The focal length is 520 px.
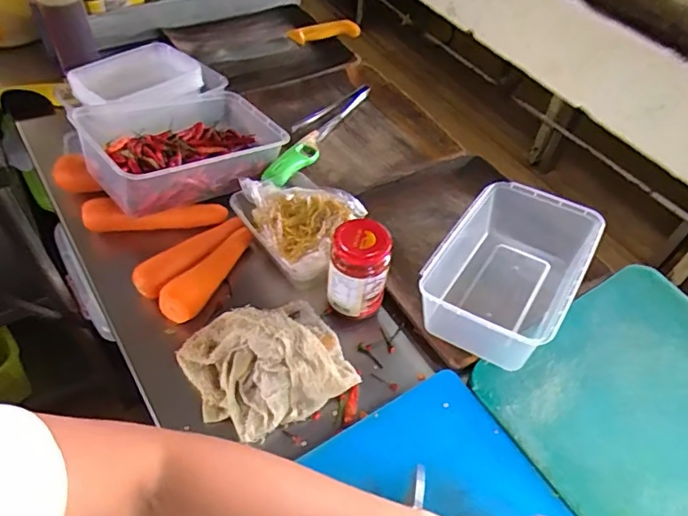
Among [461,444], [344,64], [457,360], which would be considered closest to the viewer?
[461,444]

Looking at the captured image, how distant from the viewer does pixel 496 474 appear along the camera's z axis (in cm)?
51.8

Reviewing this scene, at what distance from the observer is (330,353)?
0.601m

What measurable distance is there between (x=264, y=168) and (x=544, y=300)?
43.2cm

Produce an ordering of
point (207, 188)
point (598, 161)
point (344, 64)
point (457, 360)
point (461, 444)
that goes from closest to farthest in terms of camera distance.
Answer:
point (461, 444) → point (457, 360) → point (207, 188) → point (344, 64) → point (598, 161)

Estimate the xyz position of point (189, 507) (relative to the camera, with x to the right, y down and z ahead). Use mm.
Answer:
(-96, 156, 325)

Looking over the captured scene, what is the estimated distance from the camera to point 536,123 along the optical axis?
209.8cm

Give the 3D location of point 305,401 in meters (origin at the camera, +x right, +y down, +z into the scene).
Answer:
(-0.042, 0.157, 0.569)

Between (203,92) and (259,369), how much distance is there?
1.597 feet

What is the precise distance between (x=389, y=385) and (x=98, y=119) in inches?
21.22

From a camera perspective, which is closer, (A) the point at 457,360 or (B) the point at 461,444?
(B) the point at 461,444

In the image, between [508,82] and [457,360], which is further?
[508,82]

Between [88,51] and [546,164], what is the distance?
1.814 metres

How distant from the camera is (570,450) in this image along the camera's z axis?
0.541 m

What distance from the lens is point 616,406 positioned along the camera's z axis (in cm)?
58.3

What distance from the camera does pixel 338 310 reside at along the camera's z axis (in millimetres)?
640

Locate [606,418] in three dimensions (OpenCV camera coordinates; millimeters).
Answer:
(298, 182, 572)

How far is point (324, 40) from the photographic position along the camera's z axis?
106.4 centimetres

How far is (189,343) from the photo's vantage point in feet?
1.968

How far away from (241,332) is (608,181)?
1853 mm

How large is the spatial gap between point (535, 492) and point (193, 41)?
99.6 centimetres

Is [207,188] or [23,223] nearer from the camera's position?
[207,188]

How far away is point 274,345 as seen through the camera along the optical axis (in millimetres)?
568
